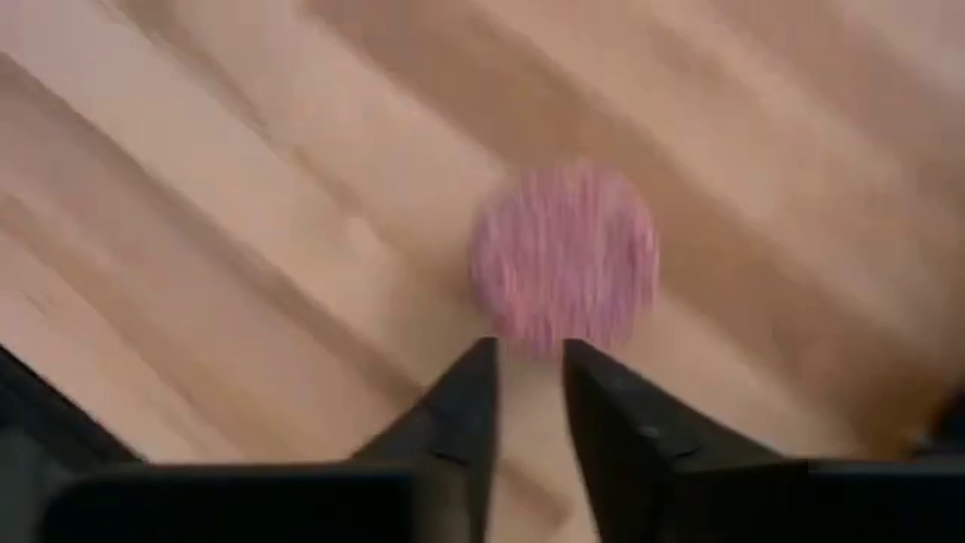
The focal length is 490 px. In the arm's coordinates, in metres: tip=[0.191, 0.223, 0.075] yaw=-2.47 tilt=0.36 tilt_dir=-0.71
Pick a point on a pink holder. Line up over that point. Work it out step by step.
Pink holder: pixel (563, 260)
Going straight down, the gripper lands at: (537, 333)
Offset right in the picture ≈ 0.007 m
Offset up in the picture ≈ 0.022 m
Picture right, in the arm's axes = (cos(yaw), sin(yaw)) = (cos(-2.47), sin(-2.47)) = (-0.783, -0.622)
Picture up, in the arm's axes = (-sin(yaw), cos(yaw)) = (0.622, -0.783)
Move = offset right × picture right + offset up × picture up = 0.007 × (-0.783, -0.622) + 0.022 × (0.622, -0.783) = (0.008, -0.022) m
New position = tip + move = (0.191, 0.223) + (0.008, -0.022) = (0.199, 0.201) m
Length of the move = √(0.008² + (-0.022)²) = 0.023 m
Lined up before moving (within 0.02 m)? 0.023 ≥ 0.02, so no
